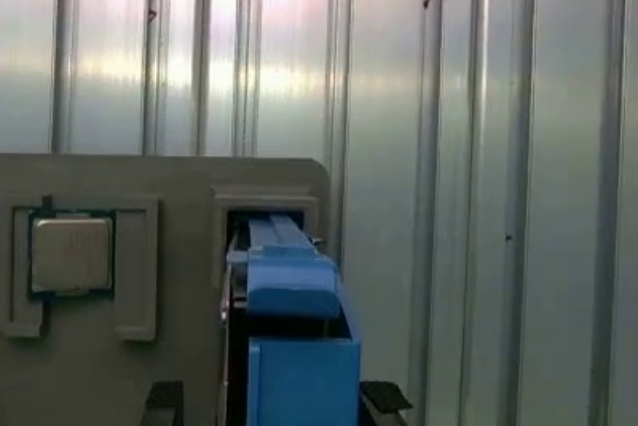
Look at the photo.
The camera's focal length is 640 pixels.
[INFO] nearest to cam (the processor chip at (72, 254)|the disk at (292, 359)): The disk.
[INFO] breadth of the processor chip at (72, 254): 3 cm.
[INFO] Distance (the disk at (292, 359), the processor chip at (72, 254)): 16 cm.
